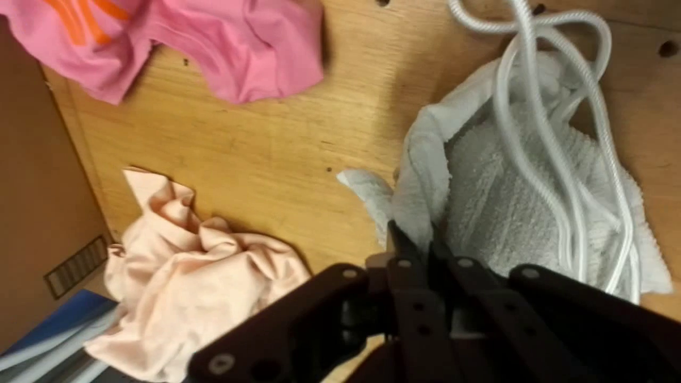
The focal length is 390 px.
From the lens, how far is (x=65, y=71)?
11.96 inches

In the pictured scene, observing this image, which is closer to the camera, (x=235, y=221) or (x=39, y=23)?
(x=39, y=23)

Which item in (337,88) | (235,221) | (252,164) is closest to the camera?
(337,88)

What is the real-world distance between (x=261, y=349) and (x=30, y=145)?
406 millimetres

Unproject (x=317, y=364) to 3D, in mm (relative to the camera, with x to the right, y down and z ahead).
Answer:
(-7, 48, 109)

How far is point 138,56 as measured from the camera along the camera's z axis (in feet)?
1.028

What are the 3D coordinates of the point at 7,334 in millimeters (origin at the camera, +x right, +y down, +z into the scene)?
(-331, 139, 386)

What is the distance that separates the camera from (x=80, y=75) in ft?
0.994

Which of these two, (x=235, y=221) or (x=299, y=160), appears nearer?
(x=299, y=160)

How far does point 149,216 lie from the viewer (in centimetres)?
37.9

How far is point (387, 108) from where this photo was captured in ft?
0.913

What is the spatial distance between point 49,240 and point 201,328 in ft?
0.652

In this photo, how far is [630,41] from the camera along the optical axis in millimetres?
212

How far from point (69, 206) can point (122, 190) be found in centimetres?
5.7

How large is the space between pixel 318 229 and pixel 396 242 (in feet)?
0.719

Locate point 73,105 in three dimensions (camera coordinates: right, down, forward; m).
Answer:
(-0.267, -0.088, 0.387)

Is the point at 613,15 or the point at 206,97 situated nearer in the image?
the point at 613,15

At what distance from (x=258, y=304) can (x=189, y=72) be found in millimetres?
231

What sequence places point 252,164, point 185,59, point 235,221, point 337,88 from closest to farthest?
1. point 337,88
2. point 185,59
3. point 252,164
4. point 235,221

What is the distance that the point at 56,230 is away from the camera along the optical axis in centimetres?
41.2

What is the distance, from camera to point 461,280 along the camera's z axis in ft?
0.389

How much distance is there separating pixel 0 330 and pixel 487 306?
47.4 centimetres

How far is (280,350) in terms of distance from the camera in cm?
9.0
